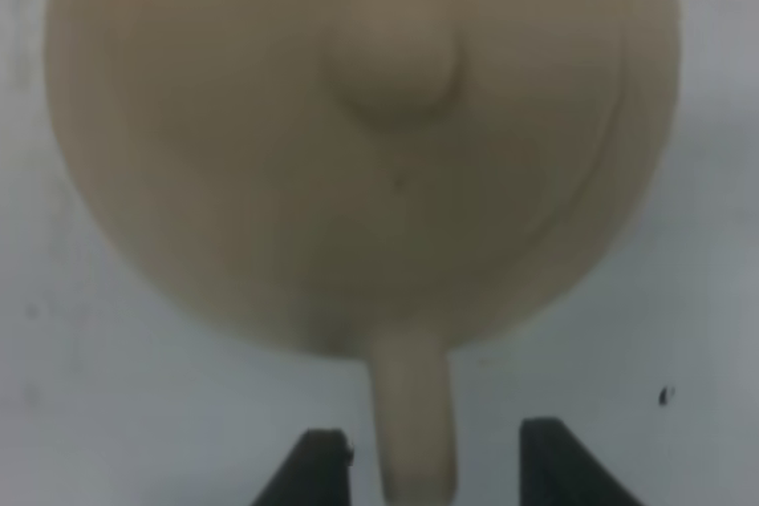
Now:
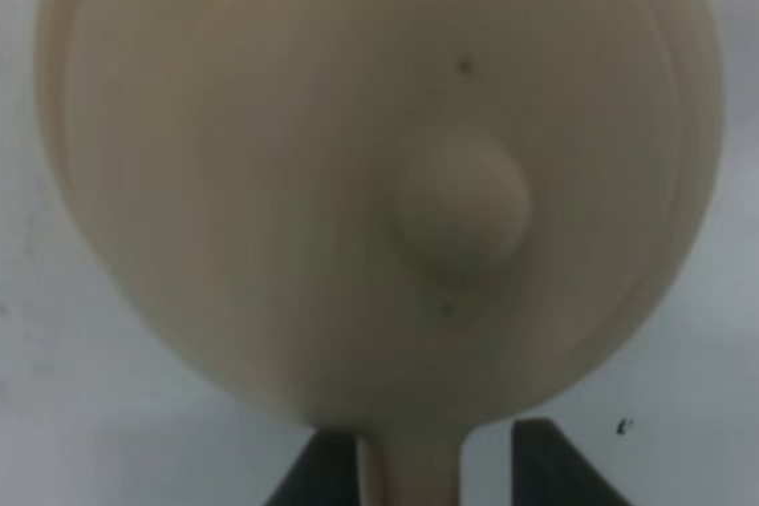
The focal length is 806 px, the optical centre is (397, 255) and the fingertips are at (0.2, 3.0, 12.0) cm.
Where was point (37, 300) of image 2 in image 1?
[64, 300]
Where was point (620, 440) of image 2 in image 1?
[662, 411]
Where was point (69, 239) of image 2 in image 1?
[88, 236]
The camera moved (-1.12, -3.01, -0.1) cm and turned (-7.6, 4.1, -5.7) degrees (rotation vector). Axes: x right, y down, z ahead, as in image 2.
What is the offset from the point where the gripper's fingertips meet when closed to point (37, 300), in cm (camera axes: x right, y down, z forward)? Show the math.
In image 1: (64, 300)
Lens distortion: small
With the camera's turn undone = (64, 300) rotated by (7.6, -4.1, 5.7) degrees = (-5, 155)
Parallax in y = 155 − 300 = -145 px
Pixels from centre = 155 − 255 = -100 px
Depth = (focal length × move down − pixels from centre × move ahead) / parallax = (806 × (-3.01) − (-100) × (-0.1)) / (-145) = (-2426.06 − 10) / (-145) = -2436.06 / (-145) = 16.8 cm
Right of the camera = (x − centre x) × depth / focal length = (37 − 397) × 16.8 / 806 = -7.5 cm
Down from the camera = (y − centre y) × depth / focal length = (300 − 255) × 16.8 / 806 = 0.9 cm
Offset = (right, down, depth) − fingertips = (-7.5, 0.9, 16.8) − (0.2, 3.0, 12.0) = (-7.7, -2.1, 4.8) cm
Between the fingers? no
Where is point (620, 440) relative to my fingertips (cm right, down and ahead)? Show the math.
In image 1: (662, 411)
Lens distortion: small
With the camera's turn undone = (662, 411) rotated by (7.6, -4.1, 5.7) degrees = (584, 322)
Parallax in y = 322 − 440 = -118 px
Pixels from centre = 322 − 255 = 67 px
Depth = (focal length × move down − pixels from centre × move ahead) / parallax = (806 × (-3.01) − 67 × (-0.1)) / (-118) = (-2426.06 − (-6.7)) / (-118) = -2419.36 / (-118) = 20.5 cm
Right of the camera = (x − centre x) × depth / focal length = (620 − 397) × 20.5 / 806 = 5.7 cm
Down from the camera = (y − centre y) × depth / focal length = (440 − 255) × 20.5 / 806 = 4.7 cm
Offset = (right, down, depth) − fingertips = (5.7, 4.7, 20.5) − (0.2, 3.0, 12.0) = (5.5, 1.7, 8.5) cm
Between the fingers? no
